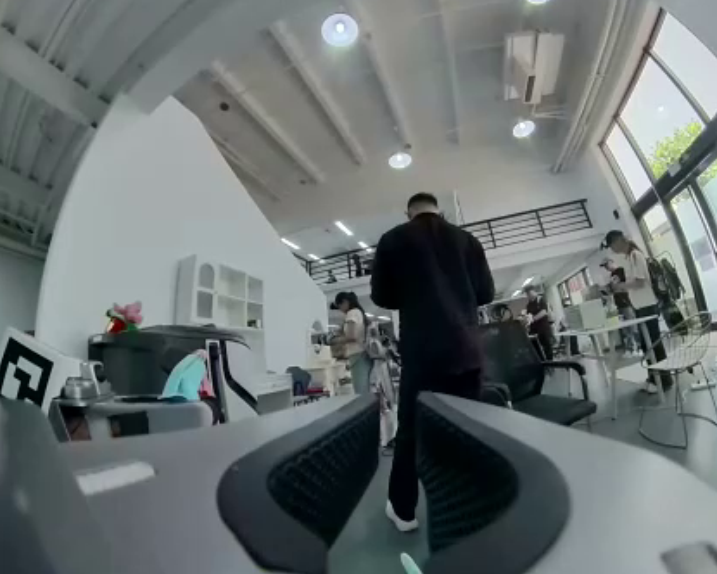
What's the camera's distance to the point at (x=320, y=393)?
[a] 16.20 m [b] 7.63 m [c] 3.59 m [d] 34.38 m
c
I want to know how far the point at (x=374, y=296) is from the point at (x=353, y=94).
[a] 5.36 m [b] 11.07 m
a
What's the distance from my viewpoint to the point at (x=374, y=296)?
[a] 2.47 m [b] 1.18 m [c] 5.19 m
b
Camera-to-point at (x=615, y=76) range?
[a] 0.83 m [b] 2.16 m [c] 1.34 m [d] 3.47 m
b
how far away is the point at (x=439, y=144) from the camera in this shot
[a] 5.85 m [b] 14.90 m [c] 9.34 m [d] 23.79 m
a
